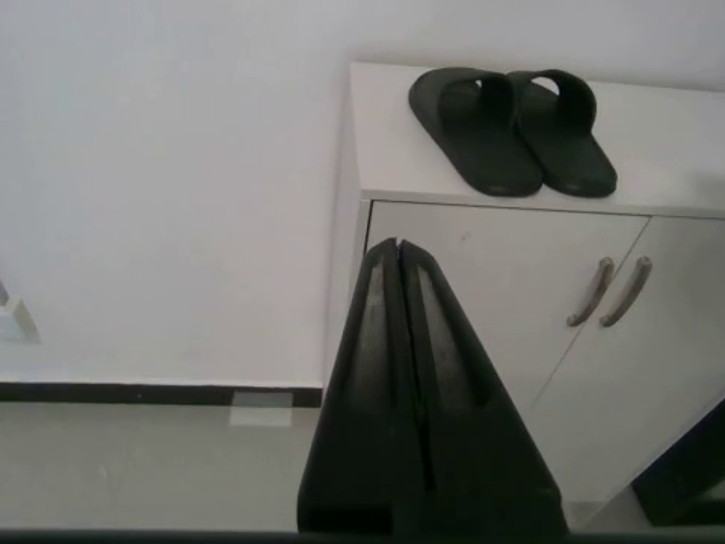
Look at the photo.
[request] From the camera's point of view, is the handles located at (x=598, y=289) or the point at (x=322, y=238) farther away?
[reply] the point at (x=322, y=238)
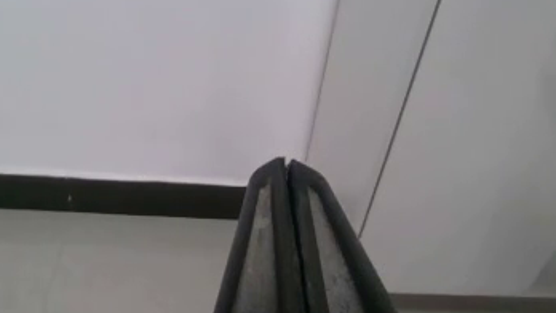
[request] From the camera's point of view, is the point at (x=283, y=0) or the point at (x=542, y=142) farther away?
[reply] the point at (x=283, y=0)
